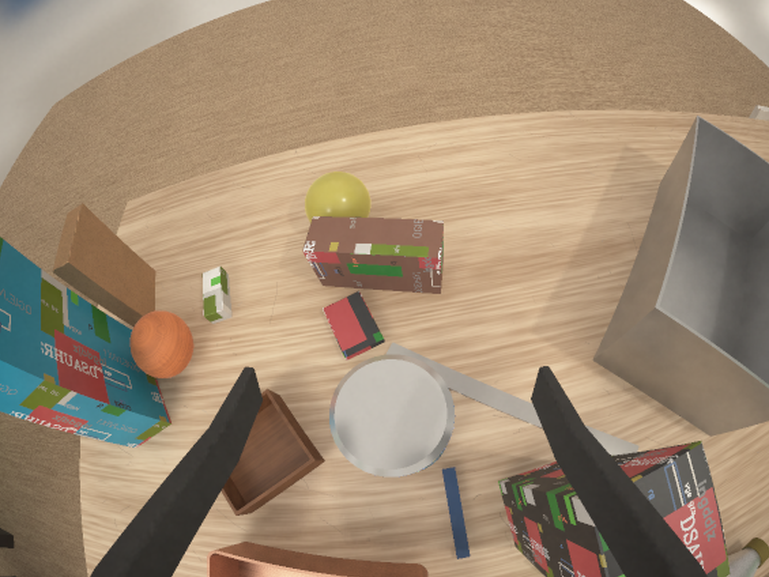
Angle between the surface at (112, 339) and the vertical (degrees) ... 0°
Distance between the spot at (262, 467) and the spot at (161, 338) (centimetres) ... 14.5cm
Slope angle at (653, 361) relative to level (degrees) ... 90°
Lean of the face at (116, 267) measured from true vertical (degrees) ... 0°
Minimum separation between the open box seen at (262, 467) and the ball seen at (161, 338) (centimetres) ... 7.1cm
